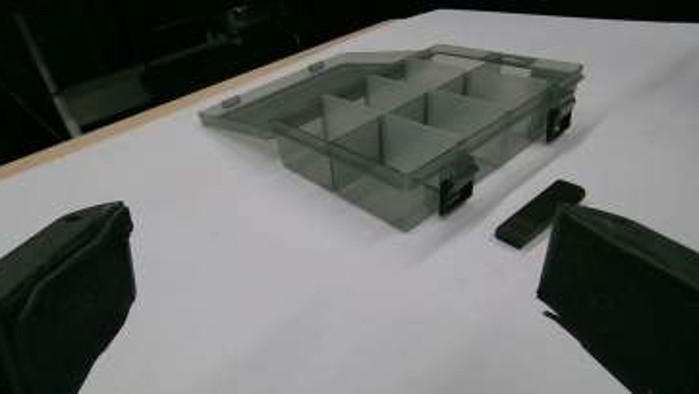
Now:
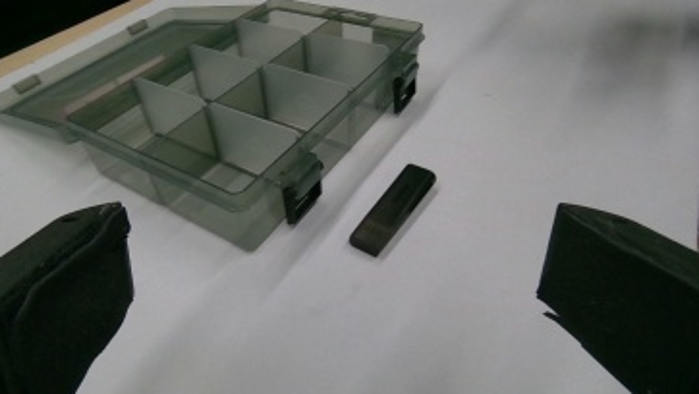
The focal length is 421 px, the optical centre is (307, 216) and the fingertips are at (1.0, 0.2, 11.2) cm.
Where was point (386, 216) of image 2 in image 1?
[533, 217]
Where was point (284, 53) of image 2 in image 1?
[448, 83]
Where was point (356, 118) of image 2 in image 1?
[508, 142]
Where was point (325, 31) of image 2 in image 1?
[485, 69]
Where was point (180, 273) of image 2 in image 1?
[344, 240]
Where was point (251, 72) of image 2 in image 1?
[419, 95]
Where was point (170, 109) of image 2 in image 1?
[348, 119]
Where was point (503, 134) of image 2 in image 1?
[661, 167]
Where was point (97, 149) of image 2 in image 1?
[293, 142]
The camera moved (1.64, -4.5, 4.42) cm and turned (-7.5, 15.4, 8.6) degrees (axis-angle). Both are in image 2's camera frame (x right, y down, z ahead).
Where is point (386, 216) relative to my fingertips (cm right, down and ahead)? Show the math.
Same point in image 1: (533, 217)
Lens distortion: small
With the camera's turn undone = (533, 217) rotated by (7.5, -15.4, -8.6) degrees = (399, 141)
Parallax in y = 141 - 216 = -75 px
Pixels from centre = 141 - 216 = -75 px
Depth = (focal length * move down - pixels from centre * move ahead) / parallax = (421 * (-4.5) - (-75) * 4.42) / (-75) = (-1894.5 - (-331.5)) / (-75) = -1563 / (-75) = 20.8 cm
Right of the camera = (x - centre x) * depth / focal length = (386 - 307) * 20.8 / 421 = 3.9 cm
Down from the camera = (y - centre y) * depth / focal length = (216 - 216) * 20.8 / 421 = 0.0 cm
From the fingertips = (right, down, depth) - fingertips = (3.9, 0.0, 20.8) - (1.0, 0.2, 11.2) = (2.9, -0.2, 9.6) cm
Would the fingertips close on that exact spot? no
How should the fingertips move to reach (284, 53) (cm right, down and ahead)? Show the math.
Same point in image 1: (448, 83)
Lens distortion: small
With the camera's turn undone = (448, 83) rotated by (7.5, -15.4, -8.6) degrees = (309, 15)
Parallax in y = 15 - 53 = -38 px
Pixels from centre = 15 - 216 = -201 px
Depth = (focal length * move down - pixels from centre * move ahead) / parallax = (421 * (-4.5) - (-201) * 4.42) / (-38) = (-1894.5 - (-888.42)) / (-38) = -1006.08 / (-38) = 26.5 cm
Right of the camera = (x - centre x) * depth / focal length = (284 - 307) * 26.5 / 421 = -1.4 cm
Down from the camera = (y - centre y) * depth / focal length = (53 - 216) * 26.5 / 421 = -10.3 cm
From the fingertips = (right, down, depth) - fingertips = (-1.4, -10.3, 26.5) - (1.0, 0.2, 11.2) = (-2.4, -10.5, 15.3) cm
Would the fingertips close on that exact spot? no
